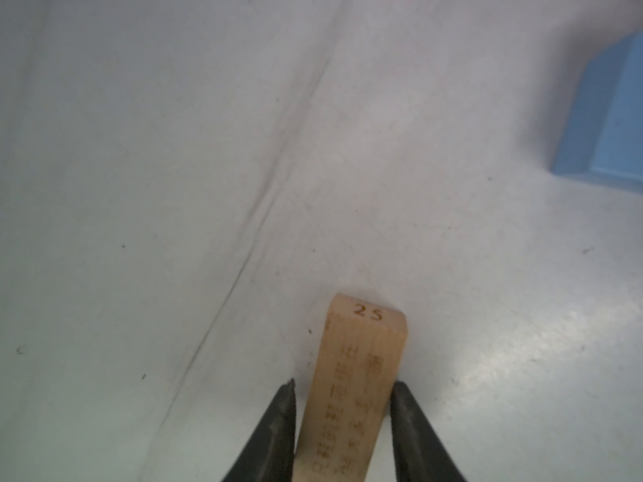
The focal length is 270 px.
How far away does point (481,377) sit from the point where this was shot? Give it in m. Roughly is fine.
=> 0.08 m
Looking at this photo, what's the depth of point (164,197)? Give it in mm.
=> 92 mm
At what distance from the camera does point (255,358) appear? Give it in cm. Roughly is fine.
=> 10 cm
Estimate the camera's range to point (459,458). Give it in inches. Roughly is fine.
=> 4 in
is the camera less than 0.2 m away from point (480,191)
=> Yep
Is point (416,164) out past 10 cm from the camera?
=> Nope
